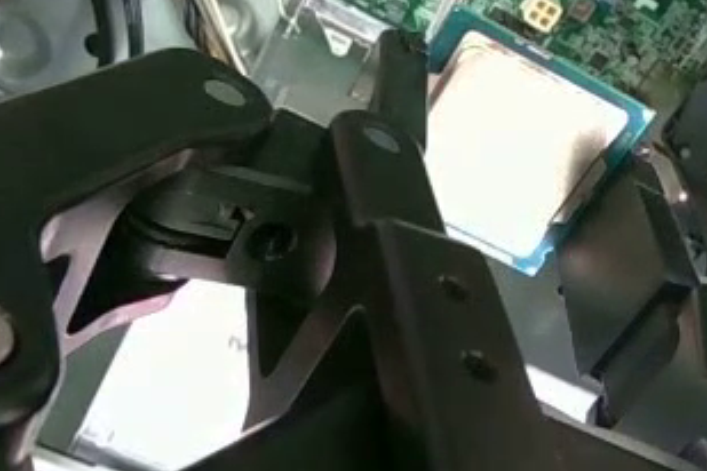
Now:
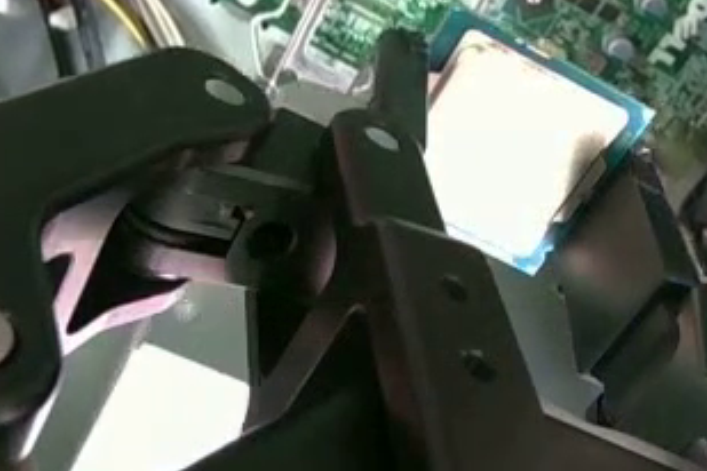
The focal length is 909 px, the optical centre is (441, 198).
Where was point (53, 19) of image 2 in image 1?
out of view
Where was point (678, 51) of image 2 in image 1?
out of view
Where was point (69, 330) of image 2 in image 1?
on the gripper
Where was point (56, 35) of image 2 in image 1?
out of view
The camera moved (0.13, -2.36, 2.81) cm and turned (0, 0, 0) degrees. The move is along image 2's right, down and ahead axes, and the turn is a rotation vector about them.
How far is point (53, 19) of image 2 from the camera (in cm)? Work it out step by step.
In image 1: out of view, so can't triangulate
Depth ≈ 27.8 cm
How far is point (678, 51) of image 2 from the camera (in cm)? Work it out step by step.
In image 1: out of view, so can't triangulate
Depth ≈ 28.7 cm
